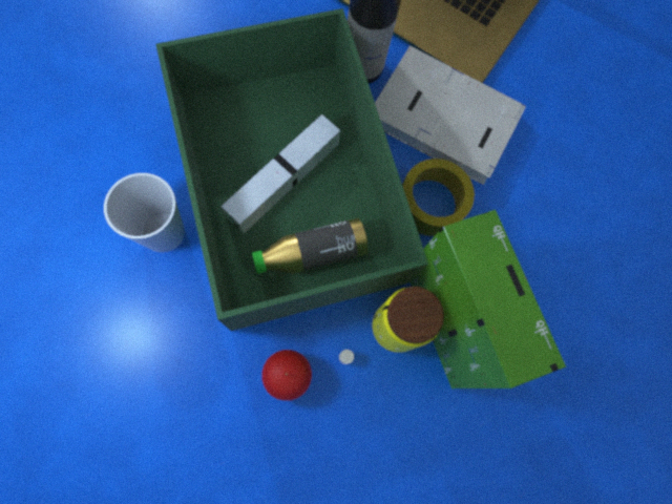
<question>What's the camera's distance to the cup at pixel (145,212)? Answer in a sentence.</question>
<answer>It's roughly 71.4 cm from the lens.</answer>
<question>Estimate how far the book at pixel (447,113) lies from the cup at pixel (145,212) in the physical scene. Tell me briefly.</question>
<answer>Straight line: 47.2 cm.</answer>
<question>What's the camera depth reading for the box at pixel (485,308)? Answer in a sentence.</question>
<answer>The depth is 52.3 cm.</answer>
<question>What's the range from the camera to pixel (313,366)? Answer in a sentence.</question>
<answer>It's roughly 69.8 cm from the lens.</answer>
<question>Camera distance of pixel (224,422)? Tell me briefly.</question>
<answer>67.2 cm or so.</answer>
